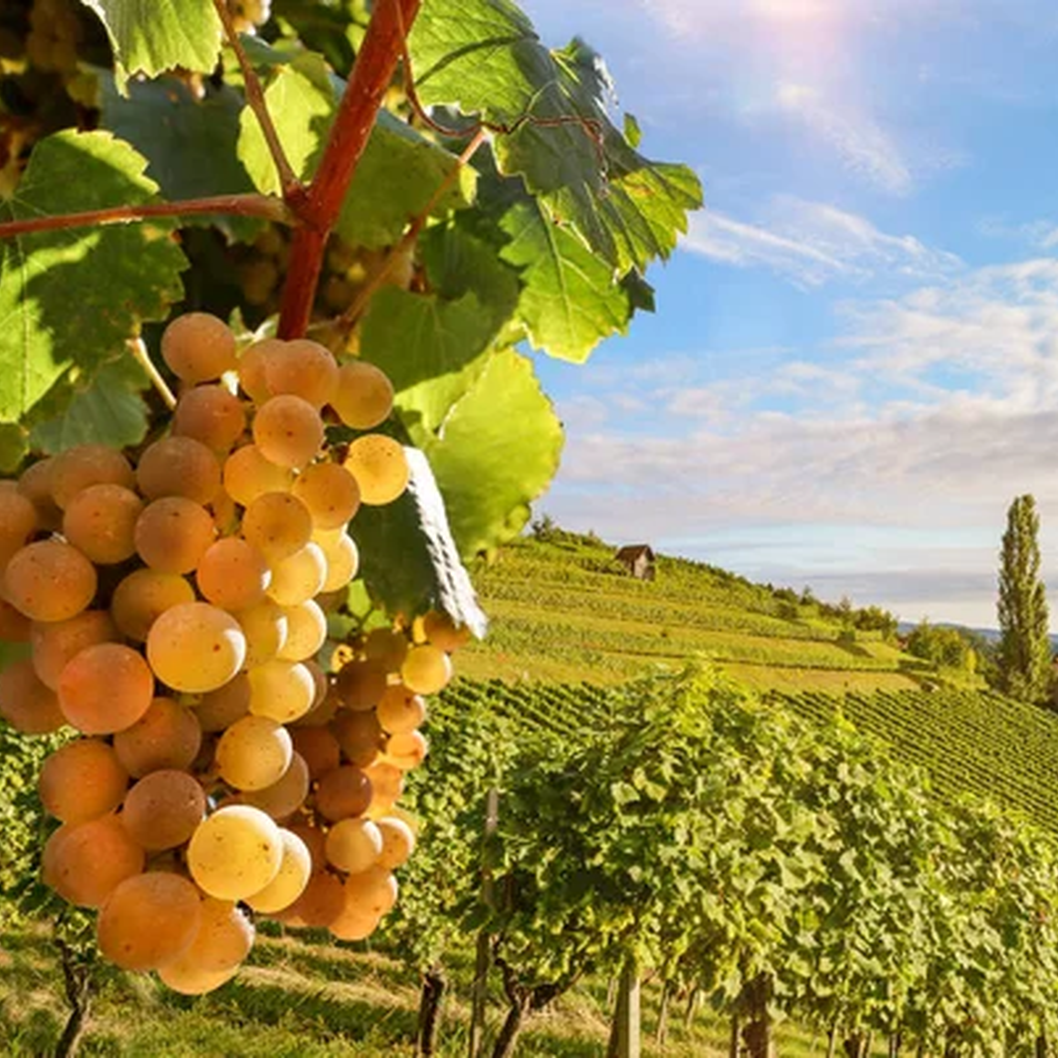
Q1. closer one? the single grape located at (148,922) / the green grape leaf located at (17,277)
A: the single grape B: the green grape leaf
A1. A

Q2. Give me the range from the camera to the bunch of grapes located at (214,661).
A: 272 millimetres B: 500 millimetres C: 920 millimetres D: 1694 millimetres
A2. A

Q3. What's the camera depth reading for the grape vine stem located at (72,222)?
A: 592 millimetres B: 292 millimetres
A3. B

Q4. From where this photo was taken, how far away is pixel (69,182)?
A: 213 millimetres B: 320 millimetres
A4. B

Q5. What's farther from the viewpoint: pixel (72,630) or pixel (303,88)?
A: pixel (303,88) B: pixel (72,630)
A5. A

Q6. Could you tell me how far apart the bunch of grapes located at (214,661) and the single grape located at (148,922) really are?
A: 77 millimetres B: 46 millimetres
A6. B

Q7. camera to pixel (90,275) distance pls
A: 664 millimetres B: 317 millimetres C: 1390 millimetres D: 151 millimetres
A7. B

